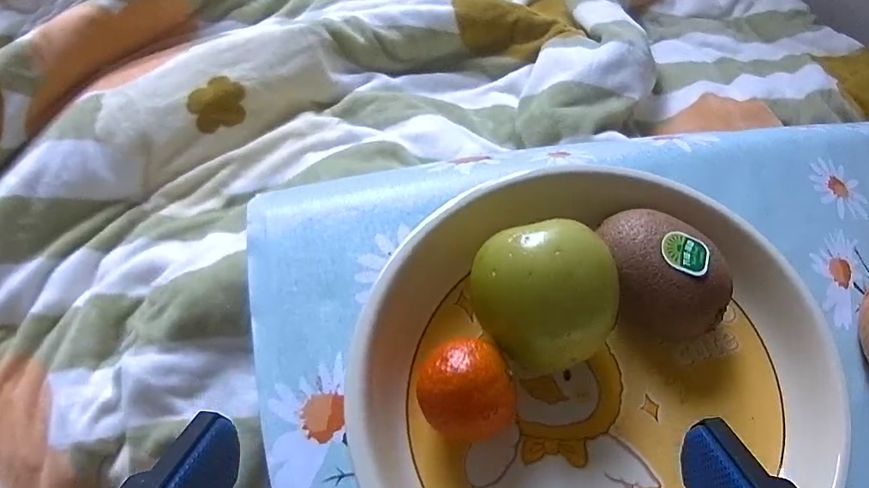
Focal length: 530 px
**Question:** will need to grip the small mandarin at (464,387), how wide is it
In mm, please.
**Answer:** 31 millimetres

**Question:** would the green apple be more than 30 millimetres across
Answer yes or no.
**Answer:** yes

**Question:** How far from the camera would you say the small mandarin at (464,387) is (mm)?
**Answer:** 166 millimetres

